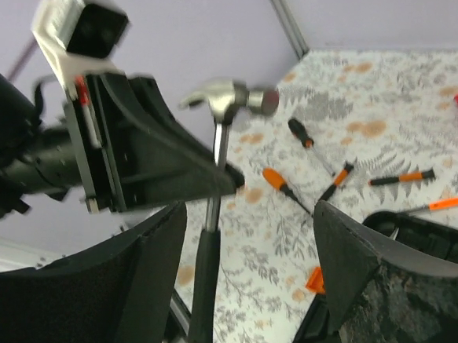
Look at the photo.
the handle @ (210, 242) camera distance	22.5 centimetres
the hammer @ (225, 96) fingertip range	7.7 centimetres
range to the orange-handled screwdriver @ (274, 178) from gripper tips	44.6 centimetres
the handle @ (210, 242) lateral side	left
